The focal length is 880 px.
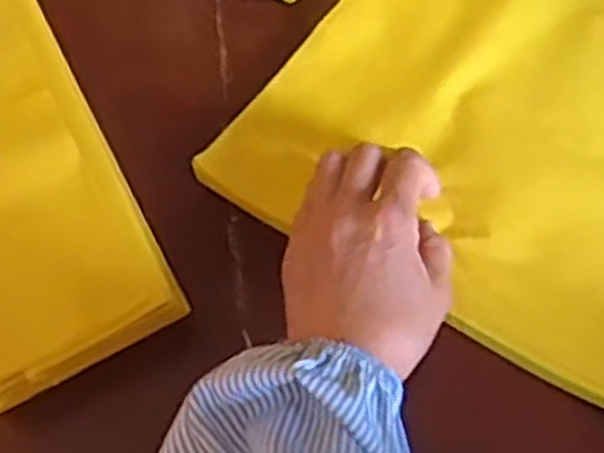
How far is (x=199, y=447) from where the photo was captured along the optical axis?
397mm

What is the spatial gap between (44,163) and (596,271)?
1.056ft

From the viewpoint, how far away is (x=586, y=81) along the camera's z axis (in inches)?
21.39

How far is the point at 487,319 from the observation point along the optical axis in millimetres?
475

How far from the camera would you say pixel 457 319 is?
0.477m

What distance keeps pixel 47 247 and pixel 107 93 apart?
0.453ft

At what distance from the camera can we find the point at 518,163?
0.524 meters

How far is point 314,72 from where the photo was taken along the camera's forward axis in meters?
0.562

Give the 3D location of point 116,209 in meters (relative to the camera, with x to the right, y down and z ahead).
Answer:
(-0.102, -0.010, 0.503)

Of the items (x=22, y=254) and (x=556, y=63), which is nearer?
(x=22, y=254)

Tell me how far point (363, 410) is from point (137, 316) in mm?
161

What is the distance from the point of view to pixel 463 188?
0.514m

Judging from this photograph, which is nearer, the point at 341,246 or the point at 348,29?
the point at 341,246

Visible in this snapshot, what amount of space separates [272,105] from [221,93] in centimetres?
5.3

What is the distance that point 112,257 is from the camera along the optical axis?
0.491 meters

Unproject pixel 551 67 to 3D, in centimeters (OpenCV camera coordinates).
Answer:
(16.0, -10.2, 55.1)

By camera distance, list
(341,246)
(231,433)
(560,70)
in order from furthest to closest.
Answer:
(560,70) → (341,246) → (231,433)

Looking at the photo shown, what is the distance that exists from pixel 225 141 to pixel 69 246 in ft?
0.351

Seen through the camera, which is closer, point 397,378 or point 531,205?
point 397,378

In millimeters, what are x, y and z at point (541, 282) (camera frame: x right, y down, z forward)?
(134, 32, 482)

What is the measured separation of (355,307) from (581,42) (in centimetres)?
25.9

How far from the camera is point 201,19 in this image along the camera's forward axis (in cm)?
61.1

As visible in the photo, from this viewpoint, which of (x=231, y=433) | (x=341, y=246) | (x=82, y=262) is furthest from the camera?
(x=82, y=262)
